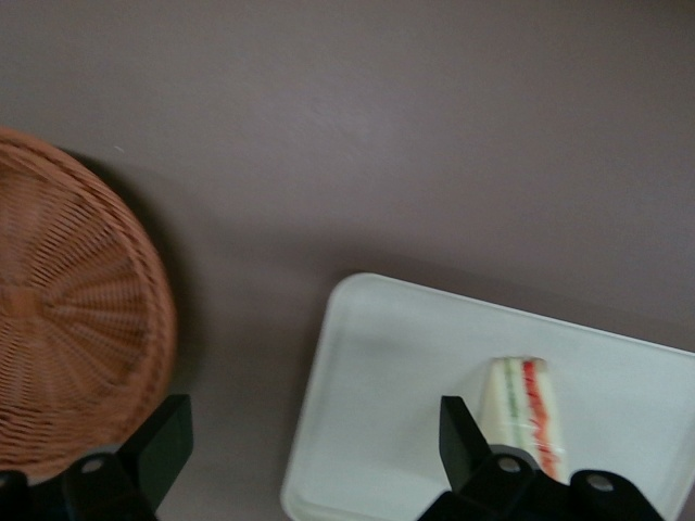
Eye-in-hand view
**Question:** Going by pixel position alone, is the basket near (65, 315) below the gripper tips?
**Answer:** no

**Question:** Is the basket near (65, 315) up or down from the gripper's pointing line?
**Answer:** down

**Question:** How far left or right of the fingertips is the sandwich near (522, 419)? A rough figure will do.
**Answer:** right: 6 in

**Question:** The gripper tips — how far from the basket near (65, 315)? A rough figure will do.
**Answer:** 13 in

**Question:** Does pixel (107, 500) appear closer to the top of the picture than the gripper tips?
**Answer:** no

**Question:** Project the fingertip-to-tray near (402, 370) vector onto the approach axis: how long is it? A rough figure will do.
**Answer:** 9 in

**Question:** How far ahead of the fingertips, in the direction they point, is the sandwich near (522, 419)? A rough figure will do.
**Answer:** 7 in

